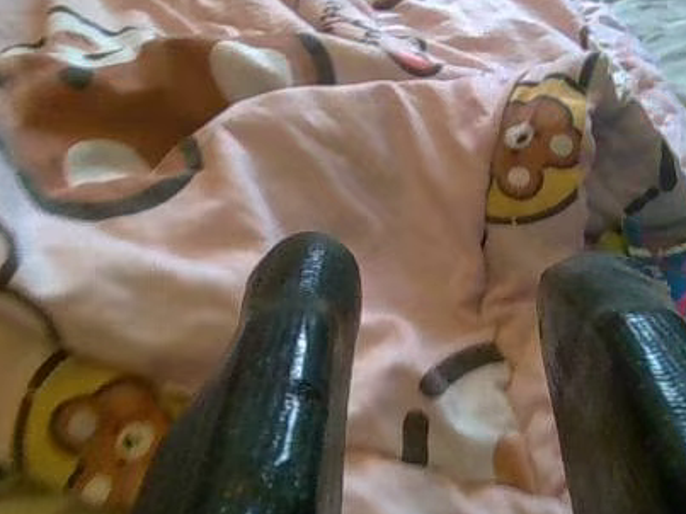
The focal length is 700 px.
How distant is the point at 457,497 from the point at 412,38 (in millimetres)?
383

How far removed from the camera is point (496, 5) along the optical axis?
58.7 cm

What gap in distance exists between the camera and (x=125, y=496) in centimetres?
23.8

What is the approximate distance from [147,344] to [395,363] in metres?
0.094

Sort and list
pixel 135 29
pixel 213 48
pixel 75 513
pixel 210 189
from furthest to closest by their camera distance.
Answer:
1. pixel 135 29
2. pixel 213 48
3. pixel 210 189
4. pixel 75 513

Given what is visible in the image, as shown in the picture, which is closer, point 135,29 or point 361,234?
point 361,234

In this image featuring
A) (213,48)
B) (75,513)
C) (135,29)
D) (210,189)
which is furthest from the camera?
(135,29)

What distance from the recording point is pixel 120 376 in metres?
0.252

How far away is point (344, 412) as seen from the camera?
0.084 meters

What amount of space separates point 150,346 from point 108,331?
0.015 metres

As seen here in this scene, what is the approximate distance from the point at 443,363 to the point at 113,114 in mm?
191

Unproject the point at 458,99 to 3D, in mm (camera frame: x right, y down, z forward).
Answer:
(56, -77, 328)

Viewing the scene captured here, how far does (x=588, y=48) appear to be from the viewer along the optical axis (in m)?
0.531

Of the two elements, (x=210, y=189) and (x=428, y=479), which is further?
(x=210, y=189)

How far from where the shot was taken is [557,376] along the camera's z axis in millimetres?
95

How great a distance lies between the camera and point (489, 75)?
1.094 feet

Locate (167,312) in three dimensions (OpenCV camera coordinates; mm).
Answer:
(-62, 20, 249)

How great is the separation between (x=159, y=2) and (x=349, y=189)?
0.996ft

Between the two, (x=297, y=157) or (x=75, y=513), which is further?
(x=297, y=157)

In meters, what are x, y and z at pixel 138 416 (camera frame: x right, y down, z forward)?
(-0.072, 0.056, 0.250)

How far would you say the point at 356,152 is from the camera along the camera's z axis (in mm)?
324

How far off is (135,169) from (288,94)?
0.078 m

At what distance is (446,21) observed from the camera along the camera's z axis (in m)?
0.554
